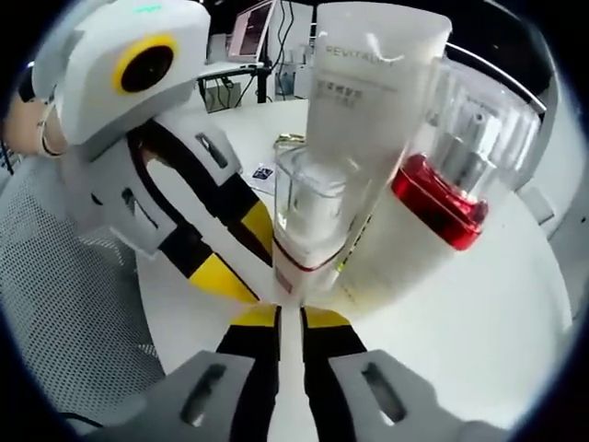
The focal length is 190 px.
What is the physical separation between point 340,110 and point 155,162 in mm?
343

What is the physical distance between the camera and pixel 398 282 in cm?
7.0

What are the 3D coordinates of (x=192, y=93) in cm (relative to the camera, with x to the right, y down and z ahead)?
(-5.9, -7.6, 8.6)

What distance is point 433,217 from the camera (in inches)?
1.85

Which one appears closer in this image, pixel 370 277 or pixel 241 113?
pixel 370 277

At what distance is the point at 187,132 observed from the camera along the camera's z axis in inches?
3.56

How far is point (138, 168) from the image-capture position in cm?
7.5

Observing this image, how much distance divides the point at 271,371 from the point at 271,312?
43 millimetres

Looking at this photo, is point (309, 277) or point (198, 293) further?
point (198, 293)

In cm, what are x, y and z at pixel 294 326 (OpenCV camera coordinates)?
(0.2, 8.1, 13.3)

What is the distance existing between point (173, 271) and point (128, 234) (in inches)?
3.89

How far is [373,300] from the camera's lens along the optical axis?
0.09 meters

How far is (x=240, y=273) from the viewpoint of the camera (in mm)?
160

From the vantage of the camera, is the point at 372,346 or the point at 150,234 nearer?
the point at 150,234

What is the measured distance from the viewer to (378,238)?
0.07 metres

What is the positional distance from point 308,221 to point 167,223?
0.07 meters

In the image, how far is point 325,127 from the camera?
0.08 metres

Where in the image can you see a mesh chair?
[64, 304]
